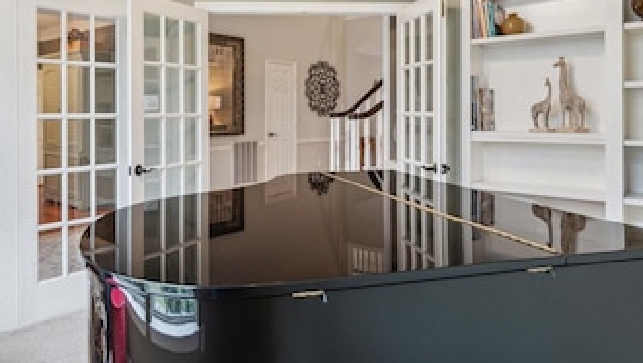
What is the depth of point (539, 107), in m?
3.287
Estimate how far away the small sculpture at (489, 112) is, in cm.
349.7
